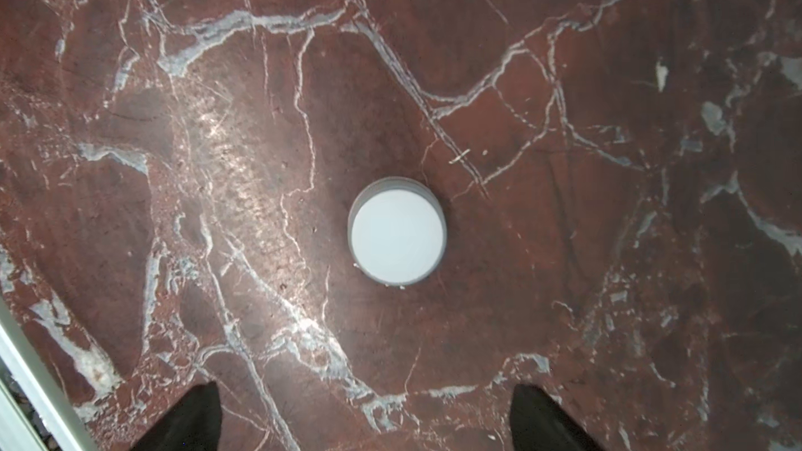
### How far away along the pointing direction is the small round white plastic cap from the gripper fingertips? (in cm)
About 6.4 cm along the axis.

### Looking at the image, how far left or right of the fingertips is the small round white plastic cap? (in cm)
Should be 1.4 cm to the right.

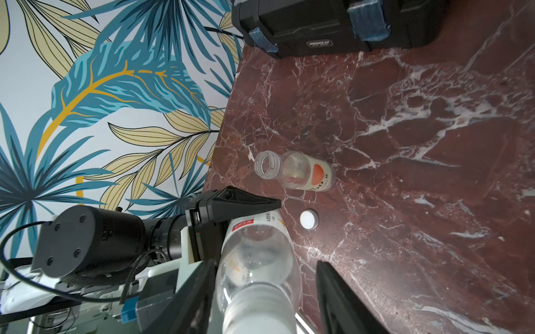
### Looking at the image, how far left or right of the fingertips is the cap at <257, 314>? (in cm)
Should be 0.3 cm to the left.

